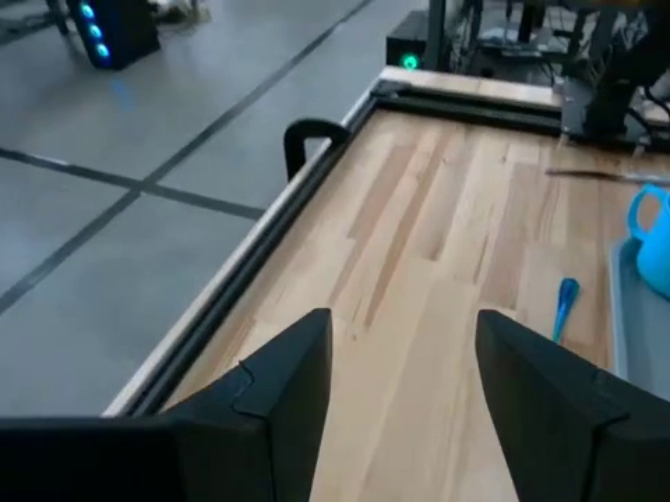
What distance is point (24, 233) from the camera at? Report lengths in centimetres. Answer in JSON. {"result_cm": 195.4}
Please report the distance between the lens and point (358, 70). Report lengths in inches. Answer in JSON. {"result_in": 123.8}
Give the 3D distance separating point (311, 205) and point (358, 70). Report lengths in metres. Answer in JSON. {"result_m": 2.824}
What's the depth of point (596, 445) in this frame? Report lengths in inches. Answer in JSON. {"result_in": 2.3}
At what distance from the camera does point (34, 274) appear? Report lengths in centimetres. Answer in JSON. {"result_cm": 176.9}
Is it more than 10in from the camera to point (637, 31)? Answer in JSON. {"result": true}
